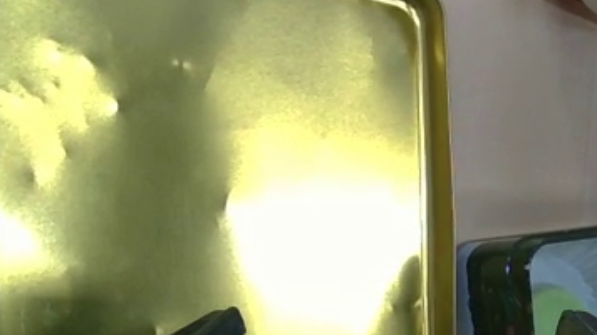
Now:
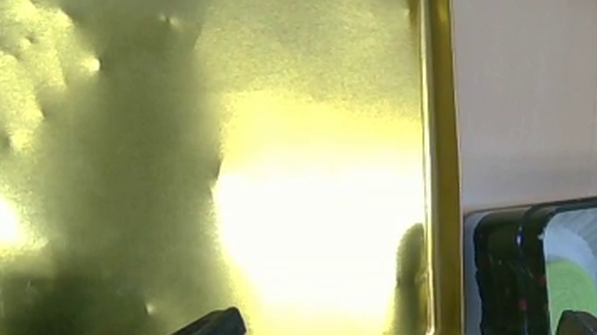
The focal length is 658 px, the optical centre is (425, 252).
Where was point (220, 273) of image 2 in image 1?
[225, 299]
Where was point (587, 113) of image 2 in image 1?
[580, 146]
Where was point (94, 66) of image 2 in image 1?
[113, 107]
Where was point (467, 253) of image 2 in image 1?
[459, 282]
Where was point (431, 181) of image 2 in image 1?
[427, 212]
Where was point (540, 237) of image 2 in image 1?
[527, 267]
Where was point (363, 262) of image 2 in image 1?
[360, 288]
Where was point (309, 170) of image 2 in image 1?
[310, 202]
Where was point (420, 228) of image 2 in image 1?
[416, 259]
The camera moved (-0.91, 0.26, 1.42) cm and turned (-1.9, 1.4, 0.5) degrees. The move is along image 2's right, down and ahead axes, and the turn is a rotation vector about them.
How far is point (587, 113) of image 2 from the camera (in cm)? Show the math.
Match in image 1: (580, 146)
Lens distortion: small
With the camera's turn undone = (580, 146) rotated by (1.9, -1.4, -0.5) degrees = (563, 123)
Parallax in x = 563 - 587 = -24 px
Pixels from centre = 563 - 425 = 138 px
Depth = (focal length · move right - pixels from centre · move ahead) / parallax = (658 · (-0.91) - 138 · 1.42) / (-24) = (-598.78 - 195.96) / (-24) = -794.74 / (-24) = 33.1 cm
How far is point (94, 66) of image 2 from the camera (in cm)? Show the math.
Match in image 1: (113, 107)
Lens distortion: small
With the camera's turn undone = (113, 107) rotated by (1.9, -1.4, -0.5) degrees = (89, 85)
Parallax in y = 85 - 66 = 19 px
Pixels from centre = 85 - 252 = -167 px
Depth = (focal length · move down - pixels from centre · move ahead) / parallax = (658 · 0.26 - (-167) · 1.42) / 19 = (171.08 - (-237.14)) / 19 = 408.22 / 19 = 21.5 cm
